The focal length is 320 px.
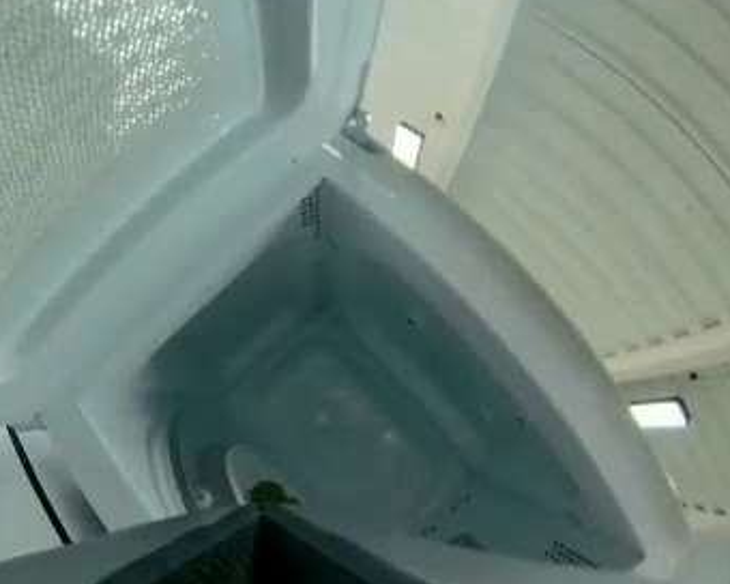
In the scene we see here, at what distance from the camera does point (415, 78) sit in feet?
5.989

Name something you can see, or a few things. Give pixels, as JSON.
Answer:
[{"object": "green food", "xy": [269, 497]}]

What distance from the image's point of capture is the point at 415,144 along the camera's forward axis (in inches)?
71.15

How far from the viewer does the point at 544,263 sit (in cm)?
209.5

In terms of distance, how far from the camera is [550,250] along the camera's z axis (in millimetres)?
2002

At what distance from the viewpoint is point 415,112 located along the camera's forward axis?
2.025 meters
